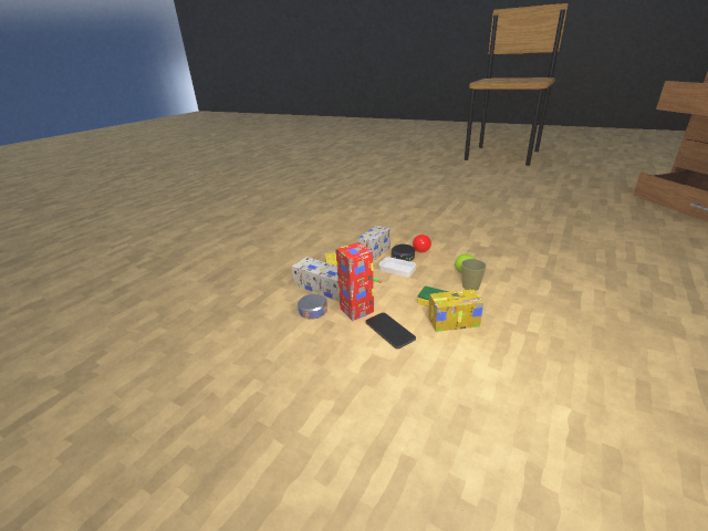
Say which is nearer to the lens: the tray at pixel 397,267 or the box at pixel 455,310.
Pretty sure it's the box.
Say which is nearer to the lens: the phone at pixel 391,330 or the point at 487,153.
Pretty sure it's the phone at pixel 391,330.
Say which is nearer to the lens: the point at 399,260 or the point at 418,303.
Pretty sure it's the point at 418,303.
